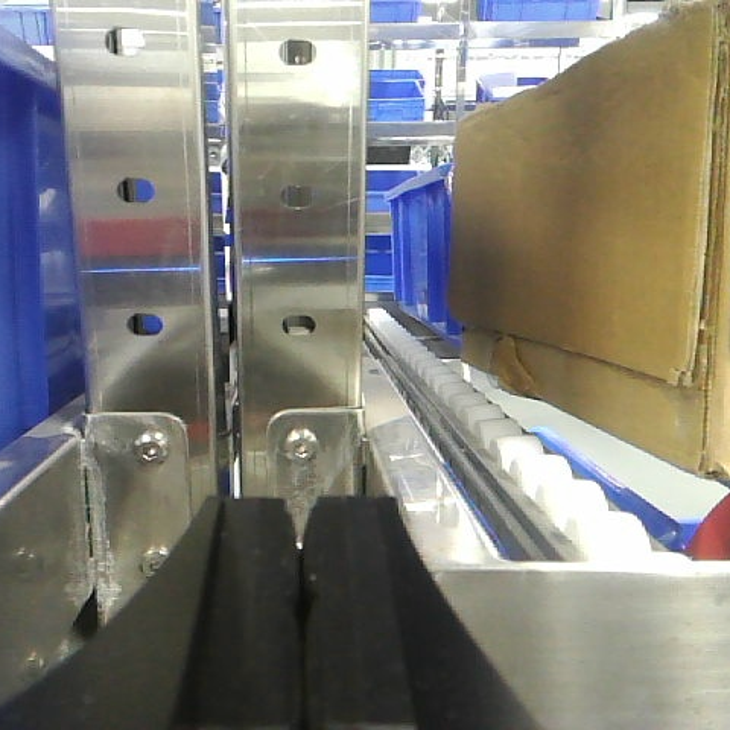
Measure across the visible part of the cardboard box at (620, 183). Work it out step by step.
Physical size: about 19.0 cm
Opposite edges: (620, 40), (620, 437)
Size in the image = 437 - 40 = 397 px
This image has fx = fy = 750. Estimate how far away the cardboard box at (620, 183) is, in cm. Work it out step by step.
Depth = focal length * physical size / size in the image = 750 * 19.0 / 397 = 35.9 cm
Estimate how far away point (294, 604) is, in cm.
8.6
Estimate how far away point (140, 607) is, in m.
0.083
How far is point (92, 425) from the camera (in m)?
0.283
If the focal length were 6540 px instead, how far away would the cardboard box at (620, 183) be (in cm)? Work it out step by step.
Depth = focal length * physical size / size in the image = 6540 * 19.0 / 397 = 313.0 cm
